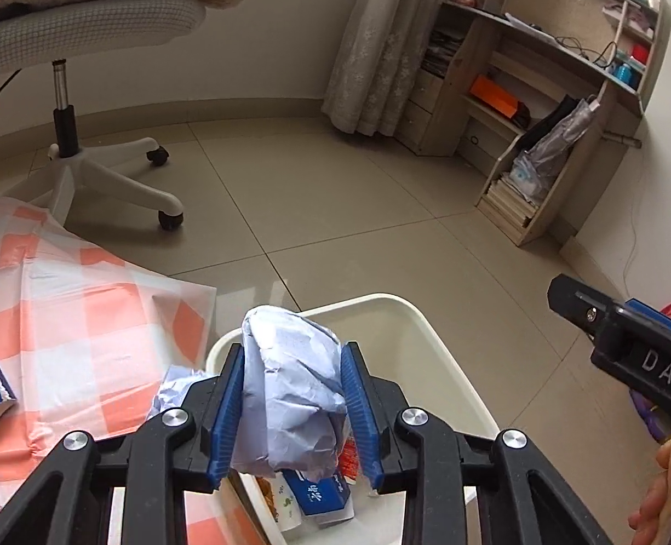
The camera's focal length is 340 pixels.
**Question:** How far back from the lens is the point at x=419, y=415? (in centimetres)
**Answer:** 8 cm.

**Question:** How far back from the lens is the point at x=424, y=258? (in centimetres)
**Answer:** 89 cm.

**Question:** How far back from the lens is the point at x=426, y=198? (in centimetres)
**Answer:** 114 cm.

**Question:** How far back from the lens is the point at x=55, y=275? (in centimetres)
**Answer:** 25 cm.

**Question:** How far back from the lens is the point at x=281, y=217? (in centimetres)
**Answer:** 84 cm.

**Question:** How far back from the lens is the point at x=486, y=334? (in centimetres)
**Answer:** 76 cm.

